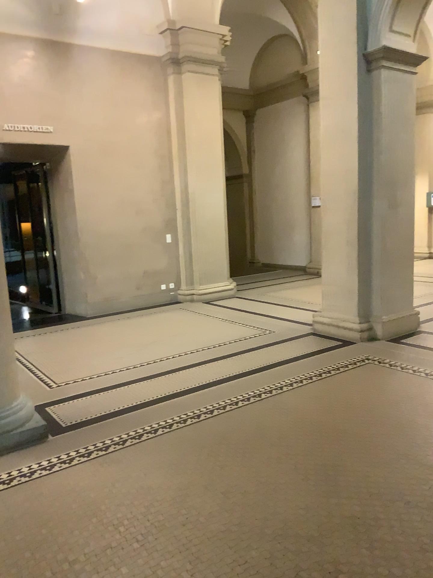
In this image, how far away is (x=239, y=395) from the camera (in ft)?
13.3

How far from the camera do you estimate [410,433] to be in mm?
3217

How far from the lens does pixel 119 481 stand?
2830 mm

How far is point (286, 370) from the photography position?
4574 mm

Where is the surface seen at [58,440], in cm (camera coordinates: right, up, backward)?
(-111, -112, -340)

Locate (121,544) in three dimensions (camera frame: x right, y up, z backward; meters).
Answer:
(-0.45, -1.25, -2.30)

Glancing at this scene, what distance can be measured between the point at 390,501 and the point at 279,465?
2.19 ft

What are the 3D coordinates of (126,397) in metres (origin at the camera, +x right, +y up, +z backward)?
(-0.77, -0.99, -4.14)

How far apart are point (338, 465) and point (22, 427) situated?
216 centimetres

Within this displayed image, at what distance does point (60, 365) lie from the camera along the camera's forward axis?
4852 millimetres

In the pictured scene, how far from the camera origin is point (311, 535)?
229 centimetres

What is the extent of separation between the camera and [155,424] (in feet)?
11.7

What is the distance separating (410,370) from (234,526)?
2612mm

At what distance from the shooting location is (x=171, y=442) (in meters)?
3.28

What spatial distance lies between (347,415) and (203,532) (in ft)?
5.34

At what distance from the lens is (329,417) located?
11.7 ft
